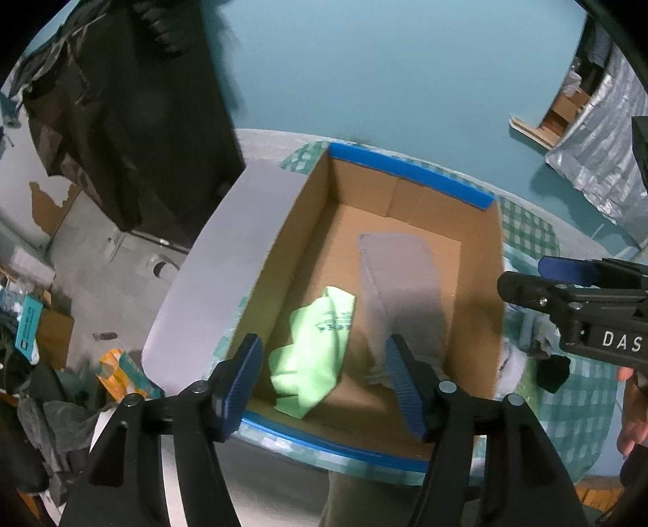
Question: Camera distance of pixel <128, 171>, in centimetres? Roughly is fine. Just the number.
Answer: 50

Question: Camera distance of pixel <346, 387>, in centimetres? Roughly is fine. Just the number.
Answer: 26

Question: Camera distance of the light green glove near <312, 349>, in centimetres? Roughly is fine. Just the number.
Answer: 26

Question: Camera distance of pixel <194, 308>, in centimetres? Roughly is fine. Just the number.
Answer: 30

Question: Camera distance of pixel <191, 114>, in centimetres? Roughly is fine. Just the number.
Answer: 60

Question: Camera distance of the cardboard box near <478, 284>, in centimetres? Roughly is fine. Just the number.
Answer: 25

